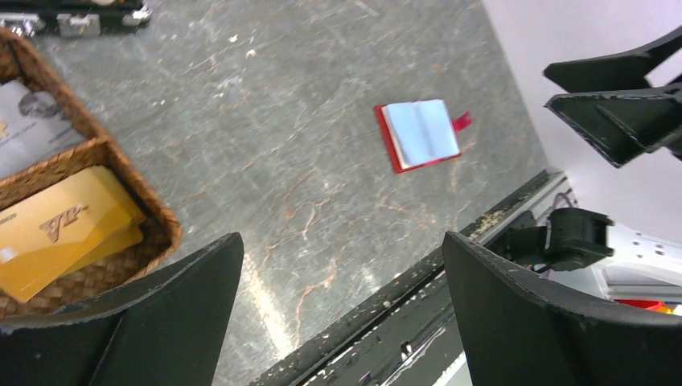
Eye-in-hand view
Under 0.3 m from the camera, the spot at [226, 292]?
Yep
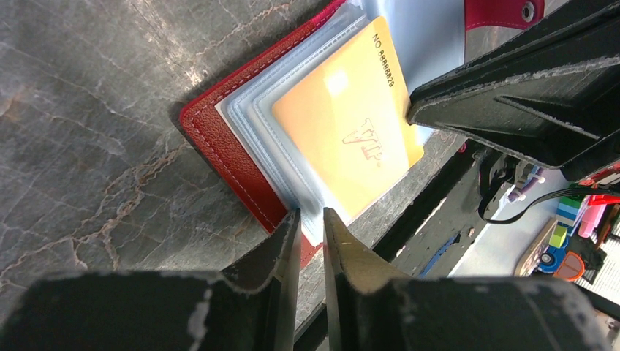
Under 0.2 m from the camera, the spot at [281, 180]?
Yep
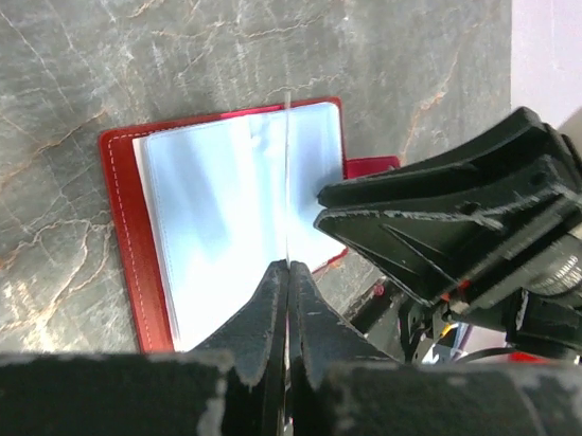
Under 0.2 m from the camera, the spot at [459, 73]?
Nope
